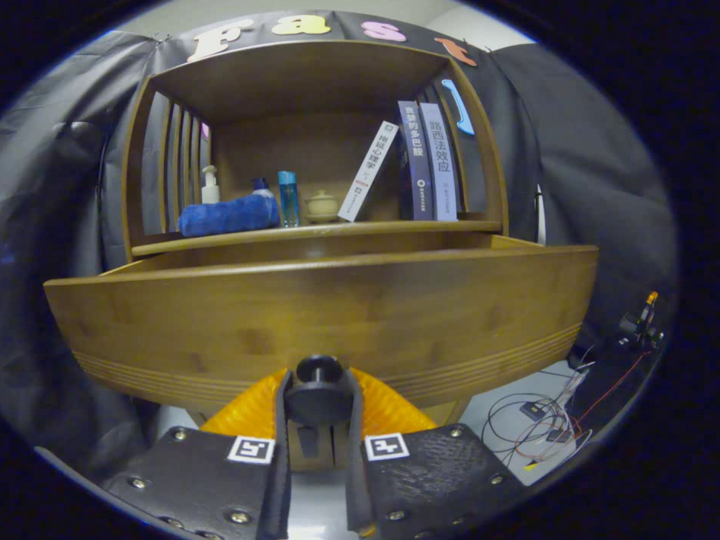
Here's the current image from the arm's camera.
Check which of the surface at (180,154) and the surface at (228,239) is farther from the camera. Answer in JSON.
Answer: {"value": "surface at (180,154)"}
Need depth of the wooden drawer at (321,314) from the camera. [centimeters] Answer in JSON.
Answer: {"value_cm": 13.3}
